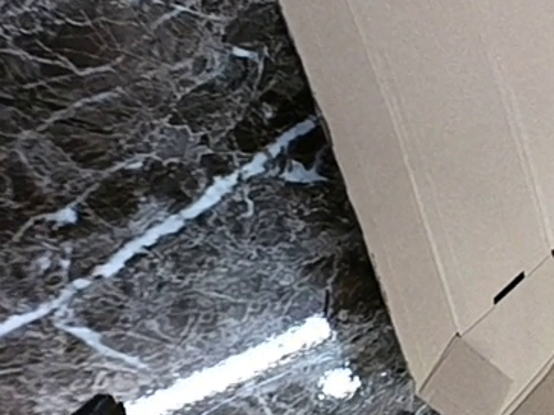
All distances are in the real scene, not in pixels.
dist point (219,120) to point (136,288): 3 inches.
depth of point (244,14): 8 inches.
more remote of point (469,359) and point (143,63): Point (469,359).
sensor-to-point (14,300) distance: 7 inches.
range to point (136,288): 8 inches.
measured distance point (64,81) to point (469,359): 8 inches.
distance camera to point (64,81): 7 inches.
